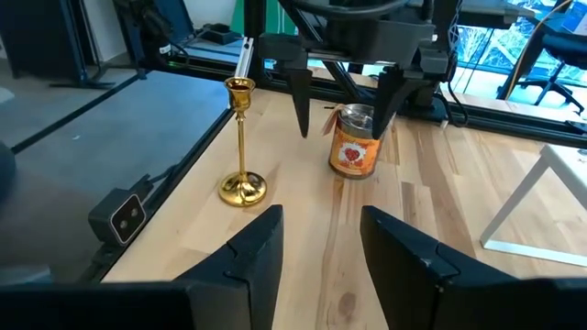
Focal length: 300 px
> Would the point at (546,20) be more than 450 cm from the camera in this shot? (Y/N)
N.
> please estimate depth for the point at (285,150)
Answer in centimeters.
Approx. 50.2 cm.
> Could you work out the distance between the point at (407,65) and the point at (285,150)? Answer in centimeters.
Approx. 29.1 cm.
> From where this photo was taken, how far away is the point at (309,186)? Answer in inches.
Approx. 17.3 in.
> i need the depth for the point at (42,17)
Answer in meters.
Approx. 1.971 m.
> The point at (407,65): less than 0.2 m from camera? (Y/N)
N.
